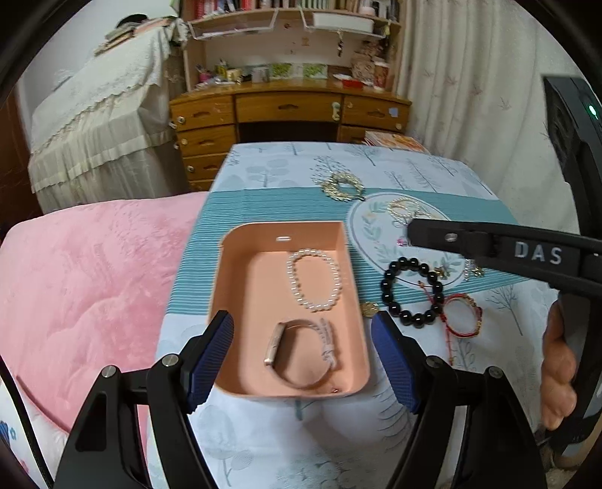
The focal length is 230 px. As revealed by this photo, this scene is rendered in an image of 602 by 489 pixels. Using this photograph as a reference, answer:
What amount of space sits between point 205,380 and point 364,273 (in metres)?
0.223

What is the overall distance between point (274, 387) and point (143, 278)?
0.379 metres

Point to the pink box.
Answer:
(240,300)

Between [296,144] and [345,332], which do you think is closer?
[345,332]

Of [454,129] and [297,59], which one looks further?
[297,59]

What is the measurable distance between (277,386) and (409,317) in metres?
0.148

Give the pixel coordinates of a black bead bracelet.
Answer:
(411, 292)

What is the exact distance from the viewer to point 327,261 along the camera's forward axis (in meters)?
0.269

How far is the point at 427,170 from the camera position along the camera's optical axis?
458 mm

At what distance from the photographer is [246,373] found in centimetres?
18.8

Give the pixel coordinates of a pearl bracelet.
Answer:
[315,280]

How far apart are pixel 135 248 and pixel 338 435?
541 millimetres

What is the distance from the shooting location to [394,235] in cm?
30.9

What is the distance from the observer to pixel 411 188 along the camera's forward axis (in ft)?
1.303

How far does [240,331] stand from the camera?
215 mm

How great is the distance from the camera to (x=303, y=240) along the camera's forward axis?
0.268 metres

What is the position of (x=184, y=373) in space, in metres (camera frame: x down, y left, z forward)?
(0.042, 0.041, 0.067)

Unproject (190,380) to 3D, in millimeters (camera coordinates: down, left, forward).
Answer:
(44, 38, 66)

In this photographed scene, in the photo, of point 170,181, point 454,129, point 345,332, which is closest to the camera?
point 345,332

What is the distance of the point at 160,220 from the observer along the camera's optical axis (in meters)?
0.509
